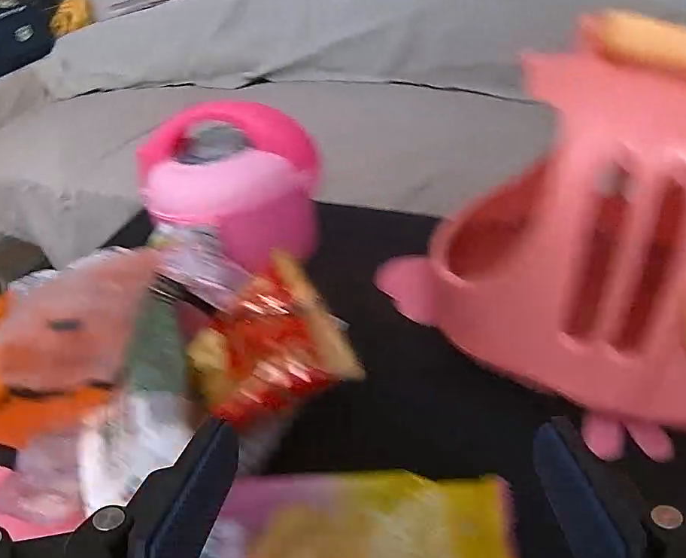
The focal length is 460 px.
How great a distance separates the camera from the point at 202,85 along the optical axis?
1.21 metres

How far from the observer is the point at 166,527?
7.0cm

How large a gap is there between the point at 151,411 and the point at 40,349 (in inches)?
2.00

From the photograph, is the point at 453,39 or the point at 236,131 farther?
the point at 453,39

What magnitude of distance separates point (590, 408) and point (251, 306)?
163 mm

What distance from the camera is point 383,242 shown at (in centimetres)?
32.9

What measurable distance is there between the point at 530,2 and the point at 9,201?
4.370ft

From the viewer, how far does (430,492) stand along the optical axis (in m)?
0.16

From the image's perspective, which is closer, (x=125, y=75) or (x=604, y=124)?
(x=604, y=124)

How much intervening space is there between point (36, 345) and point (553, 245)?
0.20m

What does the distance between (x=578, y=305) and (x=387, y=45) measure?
0.95 m

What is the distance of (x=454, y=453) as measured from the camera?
19.6 cm

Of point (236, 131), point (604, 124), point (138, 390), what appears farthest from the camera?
point (236, 131)

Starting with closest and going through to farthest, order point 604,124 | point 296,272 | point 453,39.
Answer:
point 604,124
point 296,272
point 453,39

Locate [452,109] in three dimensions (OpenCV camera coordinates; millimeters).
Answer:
(196, -315, 800)

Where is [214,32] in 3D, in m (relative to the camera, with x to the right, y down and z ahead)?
(-0.377, -0.698, 1.154)

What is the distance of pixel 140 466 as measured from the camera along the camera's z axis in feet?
0.49

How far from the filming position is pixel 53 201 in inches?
33.30

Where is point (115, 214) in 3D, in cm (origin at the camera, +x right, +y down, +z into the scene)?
(-39.8, -11.4, 73.6)

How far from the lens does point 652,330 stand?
0.487 ft

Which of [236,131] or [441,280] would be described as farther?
[236,131]

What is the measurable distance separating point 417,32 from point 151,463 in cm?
99.6

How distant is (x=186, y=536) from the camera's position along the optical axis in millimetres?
76
